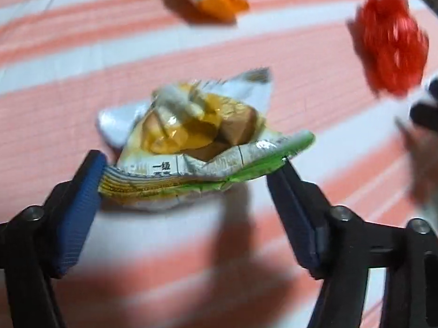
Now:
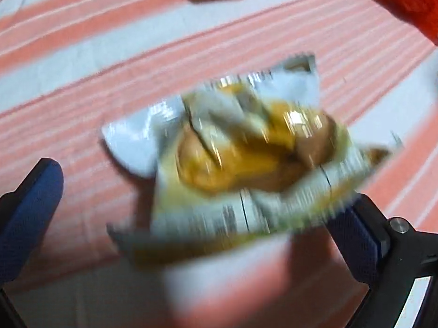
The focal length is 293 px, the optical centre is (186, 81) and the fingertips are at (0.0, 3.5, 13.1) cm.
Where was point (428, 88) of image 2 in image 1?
[384, 124]
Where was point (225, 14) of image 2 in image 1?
[213, 38]
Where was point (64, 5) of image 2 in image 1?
[83, 12]
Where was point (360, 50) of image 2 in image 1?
[326, 80]
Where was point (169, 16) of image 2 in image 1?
[167, 33]
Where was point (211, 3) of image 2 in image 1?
[203, 27]
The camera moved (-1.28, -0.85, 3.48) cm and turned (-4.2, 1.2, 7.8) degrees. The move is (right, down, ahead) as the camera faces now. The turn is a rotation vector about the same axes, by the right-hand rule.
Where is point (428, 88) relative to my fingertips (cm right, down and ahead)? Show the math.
Same point in image 1: (384, 124)
Lens distortion: too large to triangulate
Estimated depth ≈ 13.7 cm
Right of the camera ≈ 15.2 cm
Down from the camera ≈ 0.4 cm
From the fingertips = (right, down, depth) − fingertips = (15.2, 0.4, 13.7) − (0.0, 3.5, 13.1) = (15.2, -3.1, 0.6) cm
Between the fingers? no
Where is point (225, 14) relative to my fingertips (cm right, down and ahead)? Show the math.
Same point in image 1: (213, 38)
Lens distortion: small
Without the rotation = (213, 38) rotated by (4.2, -1.2, -7.8) degrees = (200, 13)
Shift in x = 200 − 225 = -25 px
Pixels from centre = 200 − 186 = 14 px
Depth = (focal length × move right − pixels from centre × move ahead) / shift = (293 × (-1.28) − 14 × 3.48) / (-25) = (-375.04 − 48.72) / (-25) = -423.76 / (-25) = 17.0 cm
Right of the camera = (x − centre x) × depth / focal length = (225 − 186) × 17.0 / 293 = 2.3 cm
Down from the camera = (y − centre y) × depth / focal length = (14 − 81) × 17.0 / 293 = -3.9 cm
From the fingertips = (right, down, depth) − fingertips = (2.3, -3.9, 17.0) − (0.0, 3.5, 13.1) = (2.3, -7.4, 3.9) cm
Between the fingers? no
